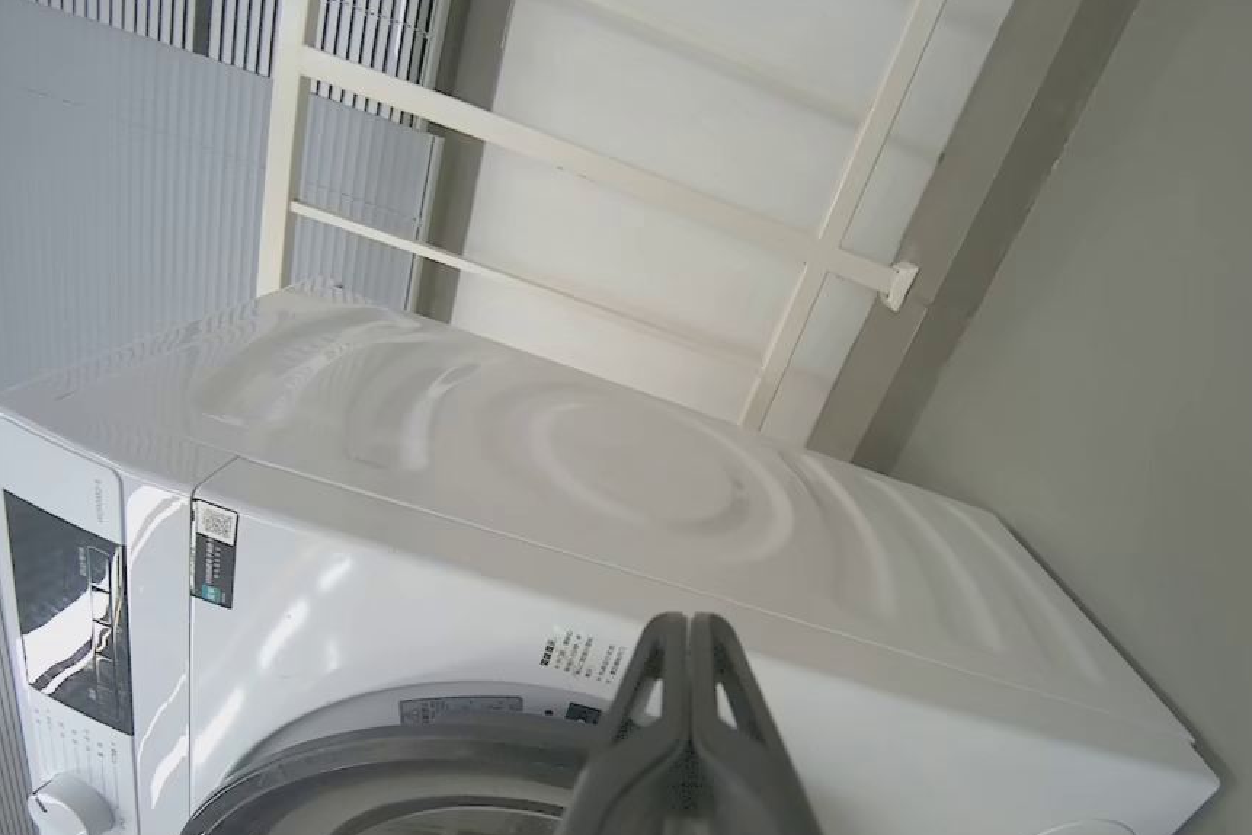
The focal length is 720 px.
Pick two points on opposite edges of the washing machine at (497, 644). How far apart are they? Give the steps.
Actual size ≈ 84.2 cm
Edge pixels: (22, 719), (1032, 560)
Apparent size = √((1032 - 22)² + (719 - 560)²) = 1022 px
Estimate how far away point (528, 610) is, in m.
0.402
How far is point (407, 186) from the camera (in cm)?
111.2
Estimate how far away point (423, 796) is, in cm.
46.7
